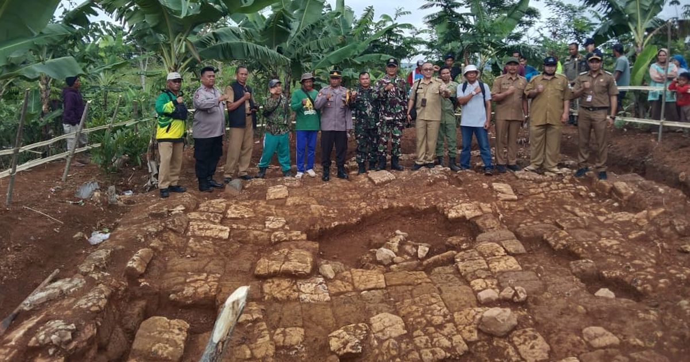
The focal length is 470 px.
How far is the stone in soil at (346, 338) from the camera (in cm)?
341.4
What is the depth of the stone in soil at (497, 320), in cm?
347.9
